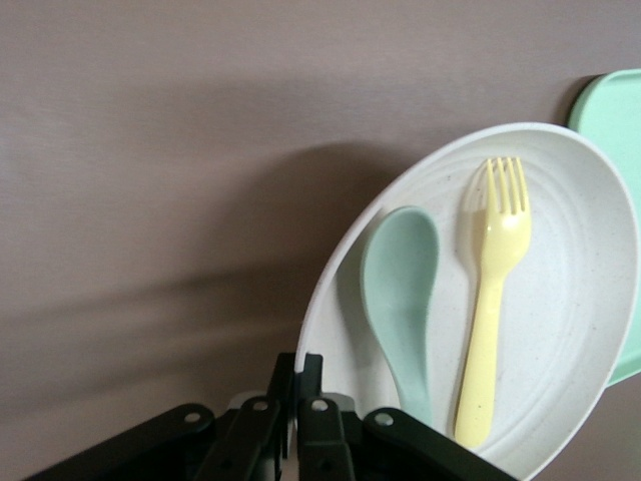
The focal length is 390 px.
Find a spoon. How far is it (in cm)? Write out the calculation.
Location: (402, 250)
Opposite edges: (393, 380), (402, 207)
Apparent size = sqrt((402 - 393)^2 + (380 - 207)^2) = 173 px
Real size: about 7.5 cm
Distance from the camera = focal length * real size / apparent size = 390 * 7.5 / 173 = 16.9 cm
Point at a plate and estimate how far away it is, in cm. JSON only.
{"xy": [568, 295], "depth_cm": 22.8}
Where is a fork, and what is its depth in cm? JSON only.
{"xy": [508, 219], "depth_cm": 18.8}
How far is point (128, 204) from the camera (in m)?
0.175
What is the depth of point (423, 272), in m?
0.169
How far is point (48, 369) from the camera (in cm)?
17.9
